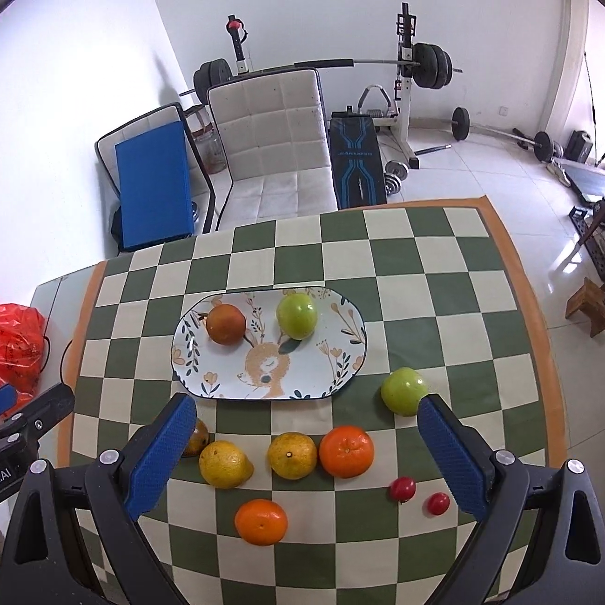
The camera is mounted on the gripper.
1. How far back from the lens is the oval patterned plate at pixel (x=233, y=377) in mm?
Somewhere near 376 mm.
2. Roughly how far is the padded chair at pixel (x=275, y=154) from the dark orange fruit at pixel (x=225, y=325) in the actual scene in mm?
About 858 mm.
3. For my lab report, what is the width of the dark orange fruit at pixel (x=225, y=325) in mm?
Best guess: 58 mm.
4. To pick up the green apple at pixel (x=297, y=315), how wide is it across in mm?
Looks like 52 mm.
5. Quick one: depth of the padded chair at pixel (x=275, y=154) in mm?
Its depth is about 954 mm.
